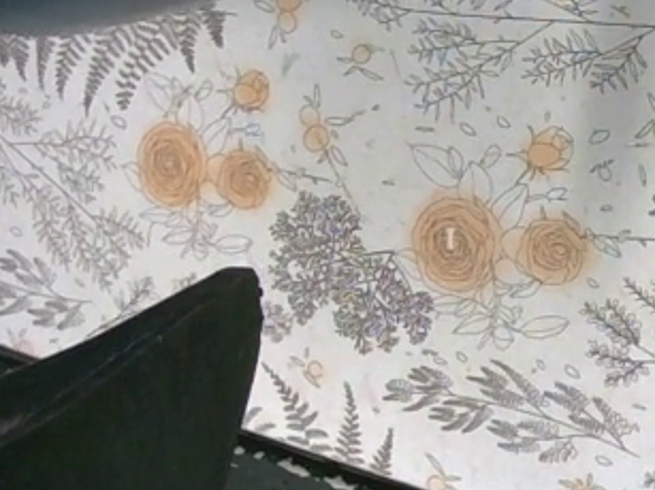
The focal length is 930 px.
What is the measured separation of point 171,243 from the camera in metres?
0.455

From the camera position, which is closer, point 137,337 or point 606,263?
point 137,337

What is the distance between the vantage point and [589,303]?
348 millimetres

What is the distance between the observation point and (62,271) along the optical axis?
49.5 cm

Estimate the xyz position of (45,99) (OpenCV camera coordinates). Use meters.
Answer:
(-0.134, -0.073, 0.485)

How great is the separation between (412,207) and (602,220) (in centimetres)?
8.1

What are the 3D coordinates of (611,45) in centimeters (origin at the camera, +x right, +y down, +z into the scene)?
(10.5, -7.4, 32.8)

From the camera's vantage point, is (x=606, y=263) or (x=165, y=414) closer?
(x=165, y=414)

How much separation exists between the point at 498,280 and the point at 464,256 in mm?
17

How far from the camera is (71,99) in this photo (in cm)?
47.6

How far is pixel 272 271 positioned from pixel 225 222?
3.3 cm

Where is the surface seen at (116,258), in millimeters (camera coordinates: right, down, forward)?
(-97, 6, 475)

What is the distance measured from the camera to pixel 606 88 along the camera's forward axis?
33.2 centimetres

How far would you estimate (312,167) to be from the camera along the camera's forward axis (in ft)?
1.336

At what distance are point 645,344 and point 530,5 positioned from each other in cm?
13.8

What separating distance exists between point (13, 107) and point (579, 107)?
0.966ft

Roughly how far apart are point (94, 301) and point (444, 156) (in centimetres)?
20.4

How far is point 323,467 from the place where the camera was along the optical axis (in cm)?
43.4

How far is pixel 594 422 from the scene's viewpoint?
1.163ft

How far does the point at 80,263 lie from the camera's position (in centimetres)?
48.8
